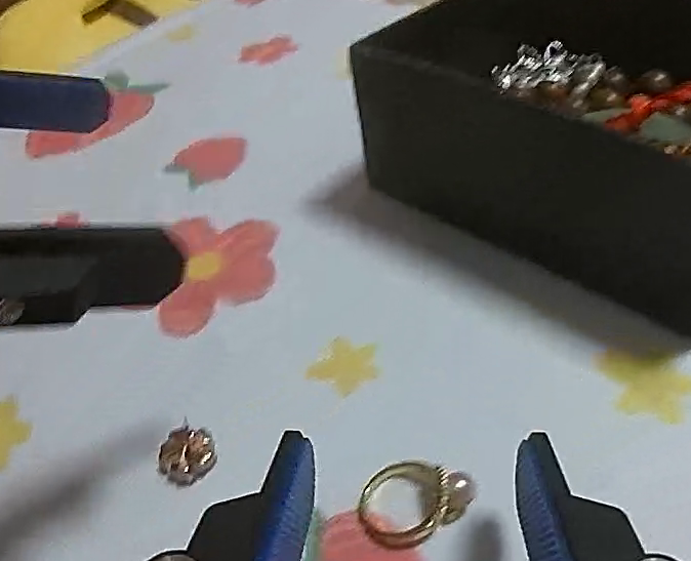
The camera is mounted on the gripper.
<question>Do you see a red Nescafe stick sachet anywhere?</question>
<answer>no</answer>
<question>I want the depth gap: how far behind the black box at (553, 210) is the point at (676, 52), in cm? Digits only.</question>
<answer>5.4</answer>
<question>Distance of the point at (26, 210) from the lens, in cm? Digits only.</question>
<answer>25.6</answer>
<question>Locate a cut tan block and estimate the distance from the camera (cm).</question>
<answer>no cut tan block in view</answer>
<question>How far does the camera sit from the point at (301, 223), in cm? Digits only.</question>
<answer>22.0</answer>
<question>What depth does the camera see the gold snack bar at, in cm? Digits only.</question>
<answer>not found</answer>
